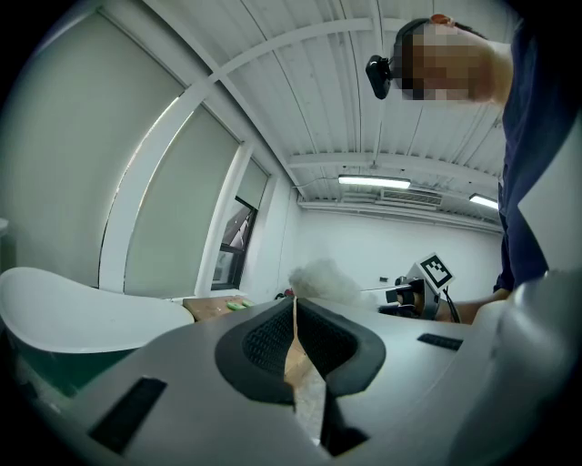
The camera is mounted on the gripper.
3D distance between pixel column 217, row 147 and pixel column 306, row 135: 1.20m
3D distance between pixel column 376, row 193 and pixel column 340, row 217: 0.97m
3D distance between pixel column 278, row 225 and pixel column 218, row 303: 1.70m
